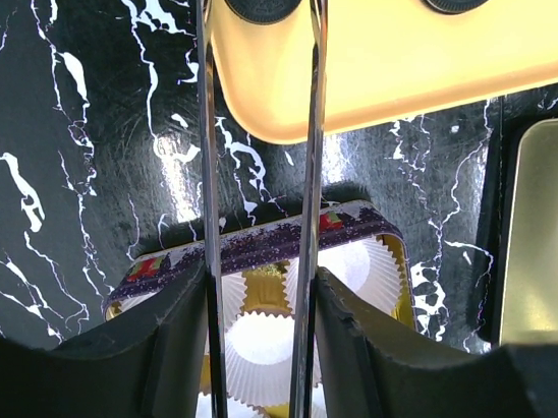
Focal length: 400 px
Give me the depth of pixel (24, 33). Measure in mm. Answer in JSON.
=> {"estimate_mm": 219}
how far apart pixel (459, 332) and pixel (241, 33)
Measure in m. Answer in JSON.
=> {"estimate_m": 0.253}
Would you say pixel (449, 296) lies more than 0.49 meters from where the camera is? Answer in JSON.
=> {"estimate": false}
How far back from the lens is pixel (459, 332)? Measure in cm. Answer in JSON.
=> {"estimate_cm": 29.1}
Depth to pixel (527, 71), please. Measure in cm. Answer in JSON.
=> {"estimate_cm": 23.4}
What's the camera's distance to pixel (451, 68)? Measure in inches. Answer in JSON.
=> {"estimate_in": 9.2}
